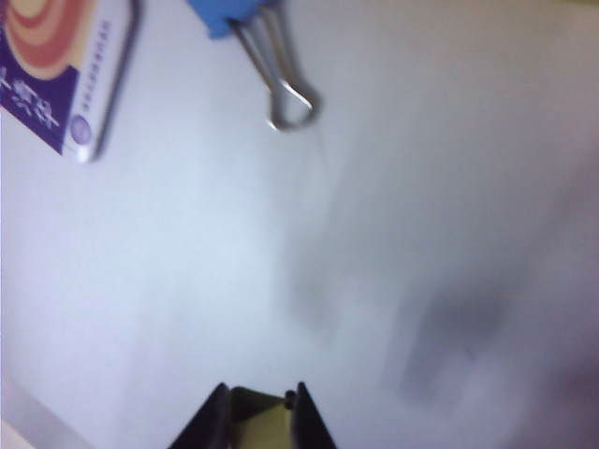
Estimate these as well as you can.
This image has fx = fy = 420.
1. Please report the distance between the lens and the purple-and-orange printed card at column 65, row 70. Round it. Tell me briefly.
It's roughly 16 centimeters from the lens.
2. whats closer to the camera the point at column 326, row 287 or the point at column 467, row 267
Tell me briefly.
The point at column 467, row 267, it seems.
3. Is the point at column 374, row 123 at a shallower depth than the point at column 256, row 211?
yes
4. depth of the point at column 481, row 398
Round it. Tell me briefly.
Roughly 12 centimeters from the viewpoint.
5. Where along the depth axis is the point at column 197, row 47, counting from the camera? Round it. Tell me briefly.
It's about 14 centimeters away.
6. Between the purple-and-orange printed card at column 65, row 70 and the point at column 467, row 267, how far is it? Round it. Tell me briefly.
I get 16 centimeters.
